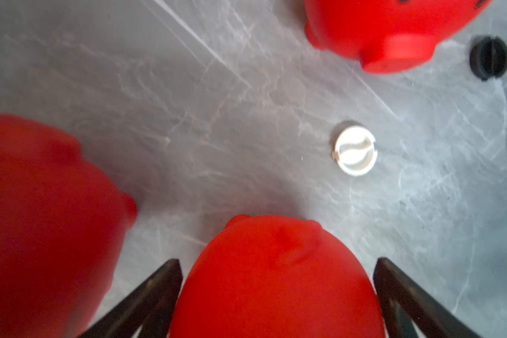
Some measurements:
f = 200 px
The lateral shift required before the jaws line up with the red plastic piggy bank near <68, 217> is 8cm left.
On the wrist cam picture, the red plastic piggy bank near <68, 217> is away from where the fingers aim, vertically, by 3cm up.
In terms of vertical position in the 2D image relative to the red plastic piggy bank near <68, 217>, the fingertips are further down.
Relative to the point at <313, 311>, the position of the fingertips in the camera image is higher.
